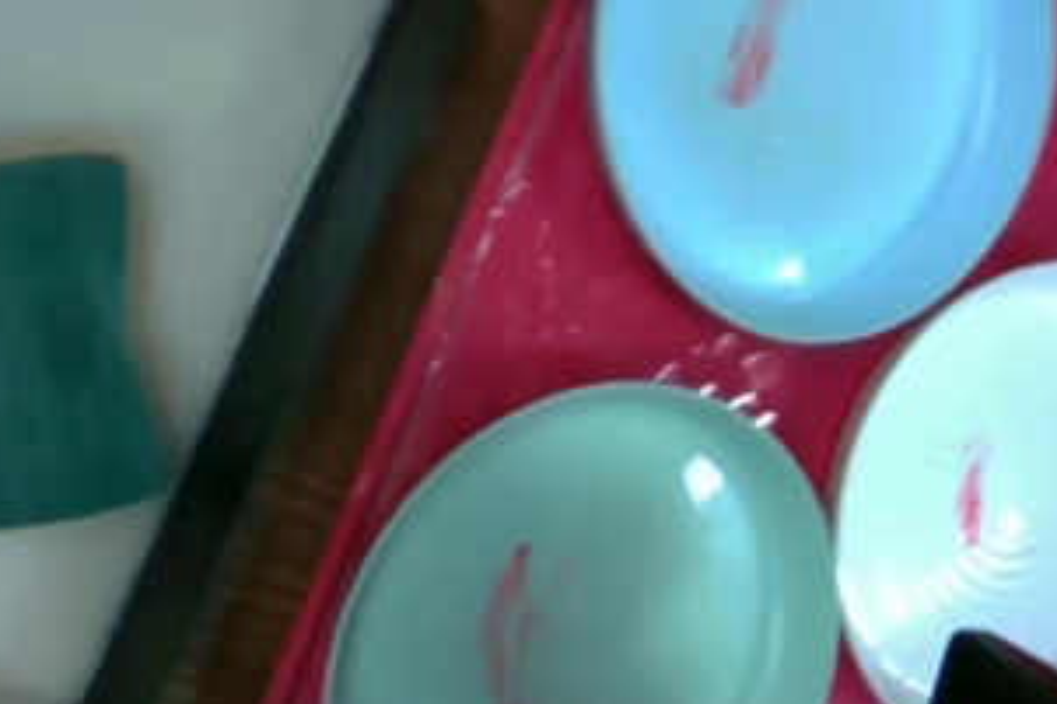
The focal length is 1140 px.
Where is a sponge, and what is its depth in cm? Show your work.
Location: (8, 222)
Edge pixels: (5, 163), (61, 520)
Apparent size = √((61 - 5)² + (520 - 163)²) = 361 px
Physical size ≈ 9.0 cm
Depth = focal length · physical size / apparent size = 1140 · 9.0 / 361 = 28.4 cm
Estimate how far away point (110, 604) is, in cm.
30.9
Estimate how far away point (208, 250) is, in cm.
30.8
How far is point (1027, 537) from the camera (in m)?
0.433
